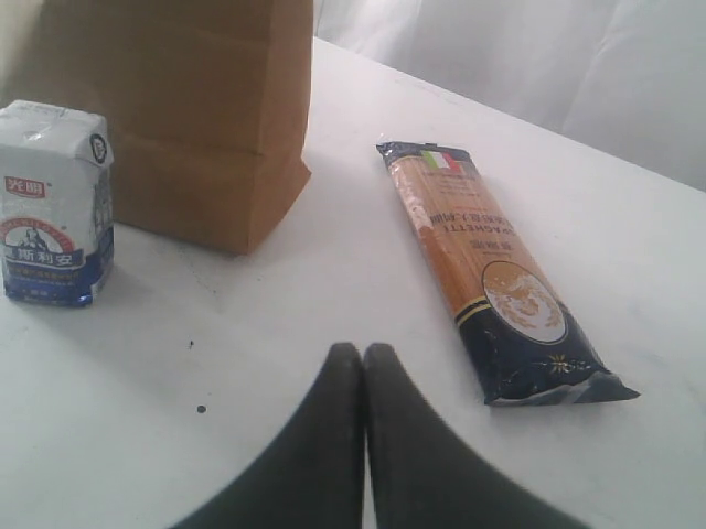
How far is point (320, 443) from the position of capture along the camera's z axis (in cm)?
7.9

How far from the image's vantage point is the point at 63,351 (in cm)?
28.4

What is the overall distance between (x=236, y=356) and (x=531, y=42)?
0.614 m

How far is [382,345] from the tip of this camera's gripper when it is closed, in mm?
214

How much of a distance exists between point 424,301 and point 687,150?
521mm

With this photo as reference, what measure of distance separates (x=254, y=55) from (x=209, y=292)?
0.147 meters

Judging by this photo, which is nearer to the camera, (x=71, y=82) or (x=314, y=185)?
(x=71, y=82)

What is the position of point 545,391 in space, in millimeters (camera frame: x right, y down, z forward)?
(111, 86, 312)

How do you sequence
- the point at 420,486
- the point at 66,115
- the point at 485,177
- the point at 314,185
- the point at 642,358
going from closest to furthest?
the point at 420,486
the point at 66,115
the point at 642,358
the point at 314,185
the point at 485,177

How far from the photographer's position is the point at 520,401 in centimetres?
31.0

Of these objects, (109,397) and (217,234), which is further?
(217,234)

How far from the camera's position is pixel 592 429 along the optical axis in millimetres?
326

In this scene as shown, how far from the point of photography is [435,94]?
2.294 feet

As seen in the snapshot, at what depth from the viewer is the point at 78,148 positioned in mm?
253

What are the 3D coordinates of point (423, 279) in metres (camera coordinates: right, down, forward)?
(0.053, 0.028, 0.399)

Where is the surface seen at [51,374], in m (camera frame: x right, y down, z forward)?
(-0.149, 0.066, 0.273)

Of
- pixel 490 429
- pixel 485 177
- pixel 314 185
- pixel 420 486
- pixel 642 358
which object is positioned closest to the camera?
pixel 420 486

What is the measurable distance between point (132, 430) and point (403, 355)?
0.157 metres

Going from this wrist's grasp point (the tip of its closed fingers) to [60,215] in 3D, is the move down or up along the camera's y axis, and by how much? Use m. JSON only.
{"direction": "up", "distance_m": 0.046}

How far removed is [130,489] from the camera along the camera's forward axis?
23.9 cm

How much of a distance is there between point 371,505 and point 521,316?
10.45 inches

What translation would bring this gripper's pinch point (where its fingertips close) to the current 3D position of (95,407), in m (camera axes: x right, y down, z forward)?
(-0.125, 0.047, 0.145)

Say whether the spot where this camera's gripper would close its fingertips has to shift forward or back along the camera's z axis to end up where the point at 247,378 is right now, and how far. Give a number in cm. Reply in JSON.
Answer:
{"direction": "forward", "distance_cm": 17.7}

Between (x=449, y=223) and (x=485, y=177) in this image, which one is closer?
(x=449, y=223)

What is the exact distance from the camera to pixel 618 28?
67.8 cm

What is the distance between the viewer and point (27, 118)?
259 mm

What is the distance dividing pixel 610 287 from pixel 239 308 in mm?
303
